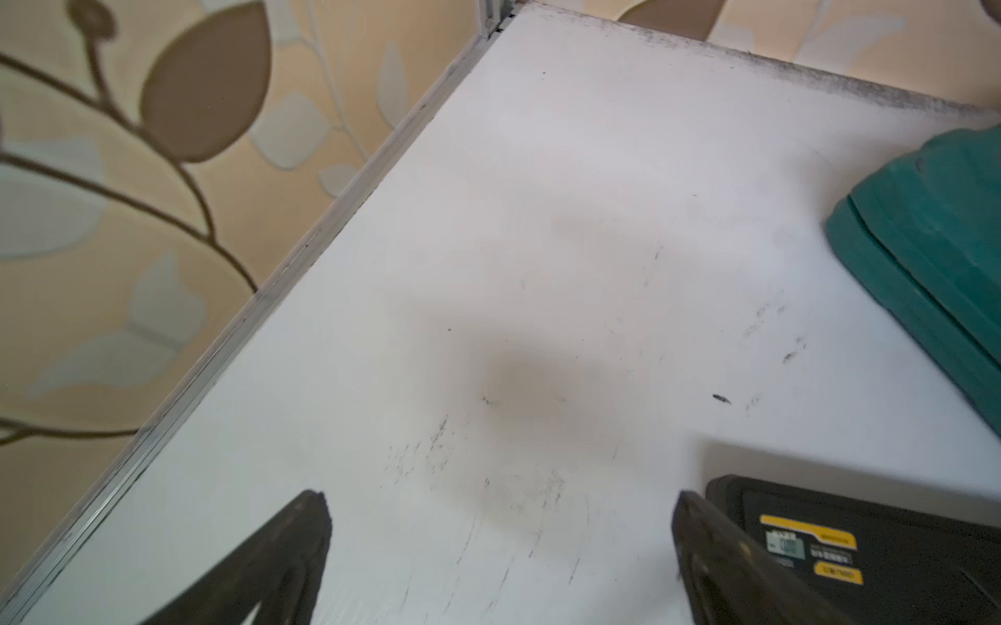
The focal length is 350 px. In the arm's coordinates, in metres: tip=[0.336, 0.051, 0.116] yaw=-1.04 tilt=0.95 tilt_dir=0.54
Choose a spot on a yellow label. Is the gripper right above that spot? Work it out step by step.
Yellow label: pixel (832, 537)
Going straight down, the gripper lands at: (504, 508)
Offset right in the picture ~ 0.143 m
Offset up in the picture ~ -0.011 m
Picture right, in the arm's axes = (cos(yaw), sin(yaw)) = (cos(-1.04), sin(-1.04)) = (0.506, -0.862)
Picture up, in the arm's axes = (-sin(yaw), cos(yaw)) = (0.862, 0.506)
Move = offset right * picture right + offset up * picture up = 0.143 * (0.506, -0.862) + (-0.011) * (0.862, 0.506) = (0.063, -0.129) m
Target = tip + move = (0.336, 0.051) + (0.063, -0.129) = (0.399, -0.078) m
Length of the move = sqrt(0.063**2 + (-0.129)**2) = 0.144 m
Lined up (within 0.02 m)? 0.144 >= 0.02, so no
